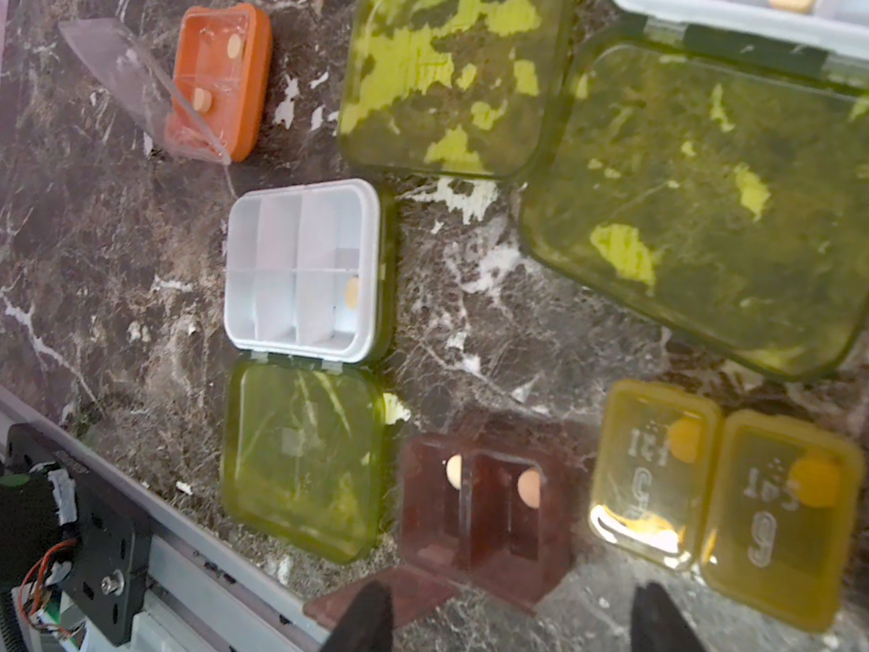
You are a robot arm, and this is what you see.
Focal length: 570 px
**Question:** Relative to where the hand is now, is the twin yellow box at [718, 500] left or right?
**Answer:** Right.

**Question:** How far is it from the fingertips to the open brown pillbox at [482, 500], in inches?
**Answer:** About 3 in.

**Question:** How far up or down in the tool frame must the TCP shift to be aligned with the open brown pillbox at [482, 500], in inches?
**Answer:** 2 in down.

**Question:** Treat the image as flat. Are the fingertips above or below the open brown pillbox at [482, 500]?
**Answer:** Below.

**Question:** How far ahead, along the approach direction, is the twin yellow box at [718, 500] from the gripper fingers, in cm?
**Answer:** About 4 cm.

